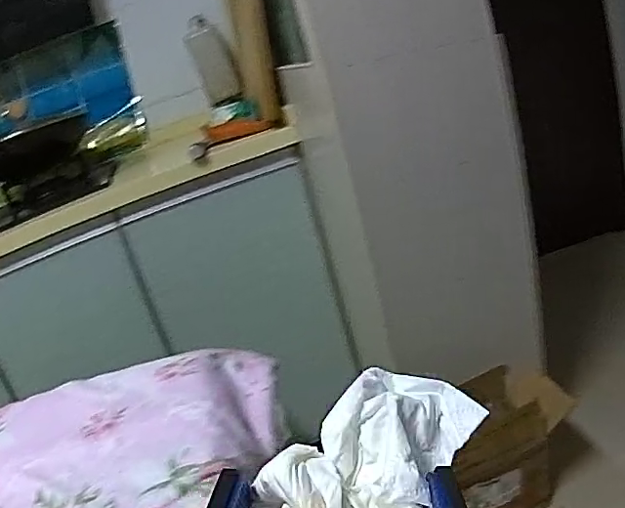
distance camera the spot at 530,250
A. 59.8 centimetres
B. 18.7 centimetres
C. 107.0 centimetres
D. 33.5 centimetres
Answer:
C
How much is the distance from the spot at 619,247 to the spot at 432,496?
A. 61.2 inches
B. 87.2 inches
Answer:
B
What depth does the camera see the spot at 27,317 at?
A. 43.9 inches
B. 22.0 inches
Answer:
A
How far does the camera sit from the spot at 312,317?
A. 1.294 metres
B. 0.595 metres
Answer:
A
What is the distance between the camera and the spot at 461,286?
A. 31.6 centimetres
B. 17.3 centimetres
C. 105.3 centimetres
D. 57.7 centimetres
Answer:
C
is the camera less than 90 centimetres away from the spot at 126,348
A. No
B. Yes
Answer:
A
